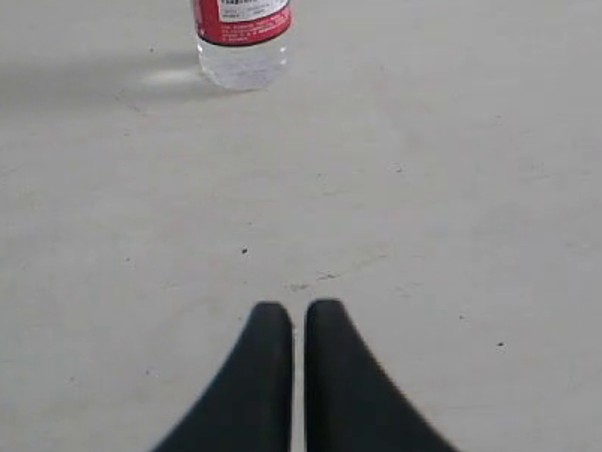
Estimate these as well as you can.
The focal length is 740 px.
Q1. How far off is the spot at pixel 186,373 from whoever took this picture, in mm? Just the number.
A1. 321

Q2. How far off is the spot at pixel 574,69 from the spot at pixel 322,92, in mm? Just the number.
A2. 164

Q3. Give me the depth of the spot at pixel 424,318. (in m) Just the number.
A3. 0.333

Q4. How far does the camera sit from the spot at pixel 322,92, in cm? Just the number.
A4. 47.4

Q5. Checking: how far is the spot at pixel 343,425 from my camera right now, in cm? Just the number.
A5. 8.3

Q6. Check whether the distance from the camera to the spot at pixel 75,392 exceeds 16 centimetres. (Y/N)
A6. Y

